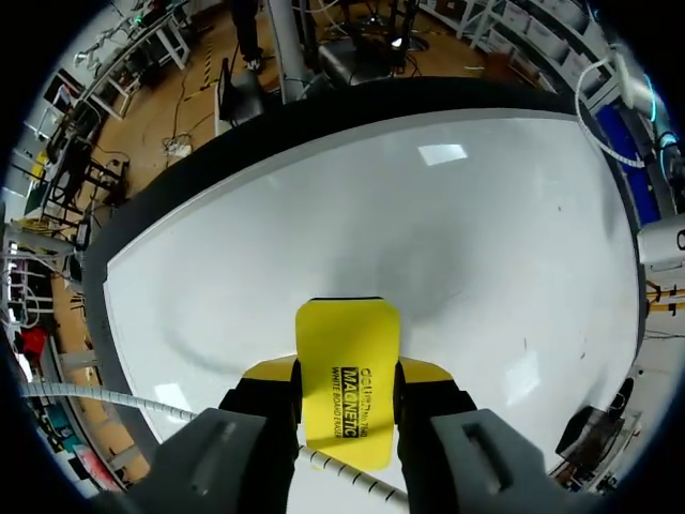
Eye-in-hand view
does the surface at 253,196 sit further than 14 inches away from the lens
No

How much distance separates the camera from the surface at 247,198? In inches, please. Answer in a sentence.
The depth is 6.8 inches.

I want to know how far the surface at 270,172 is from the surface at 498,122. In inches, please. Tell me briefly.
roughly 9.9 inches

